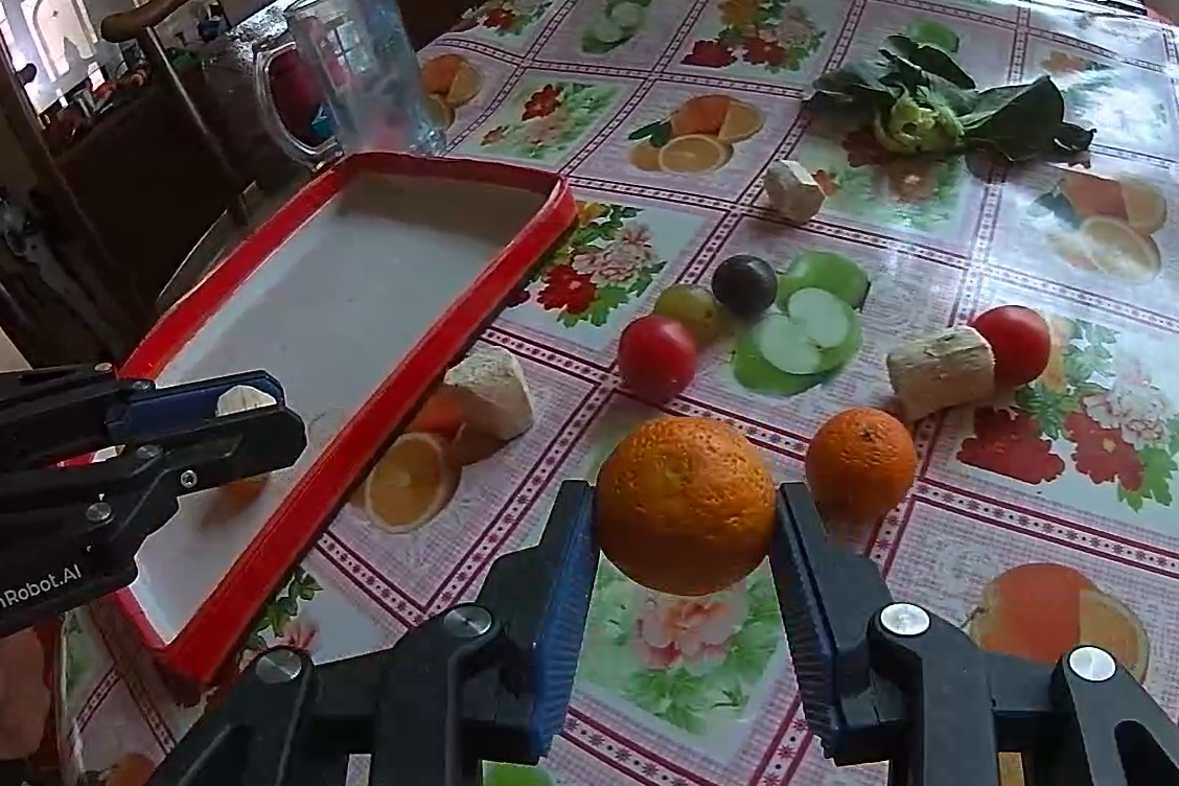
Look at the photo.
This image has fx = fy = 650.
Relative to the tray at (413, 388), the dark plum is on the right in the image.
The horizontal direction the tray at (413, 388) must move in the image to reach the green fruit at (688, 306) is right.
